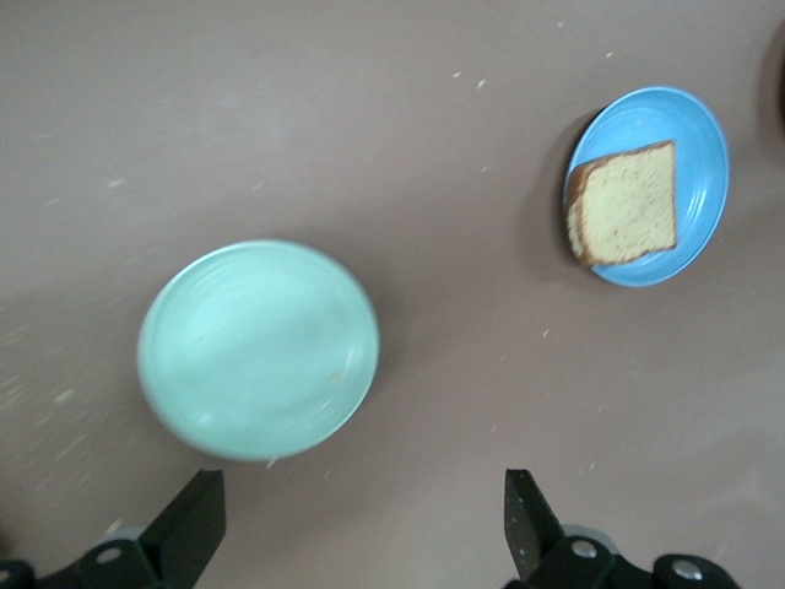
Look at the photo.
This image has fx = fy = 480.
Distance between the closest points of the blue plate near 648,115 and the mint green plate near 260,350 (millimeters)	228mm
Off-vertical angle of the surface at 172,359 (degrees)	66°
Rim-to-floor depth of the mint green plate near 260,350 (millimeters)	15mm
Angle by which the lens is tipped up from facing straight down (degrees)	19°
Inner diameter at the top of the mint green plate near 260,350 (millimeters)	190mm
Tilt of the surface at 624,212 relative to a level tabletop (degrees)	8°
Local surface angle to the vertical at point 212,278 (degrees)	68°
